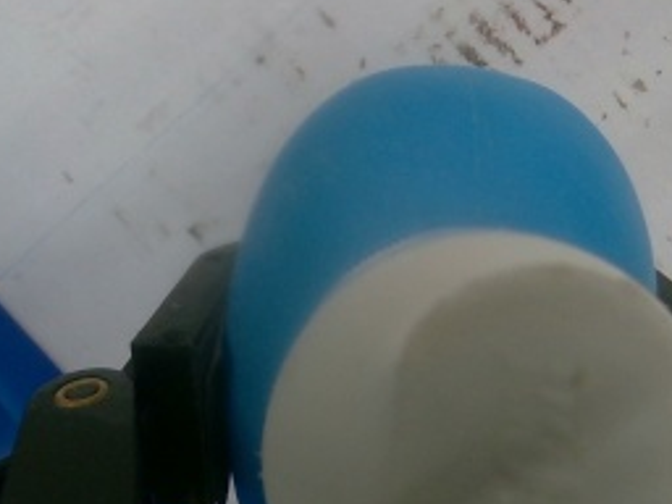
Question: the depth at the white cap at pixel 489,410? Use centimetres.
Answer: About 5.6 centimetres

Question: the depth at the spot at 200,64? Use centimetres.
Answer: About 23.3 centimetres

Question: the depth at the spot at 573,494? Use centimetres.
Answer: About 5.6 centimetres

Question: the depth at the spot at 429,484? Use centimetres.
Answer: About 5.6 centimetres

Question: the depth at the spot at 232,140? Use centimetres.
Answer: About 23.6 centimetres

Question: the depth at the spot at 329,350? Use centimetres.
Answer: About 5.9 centimetres

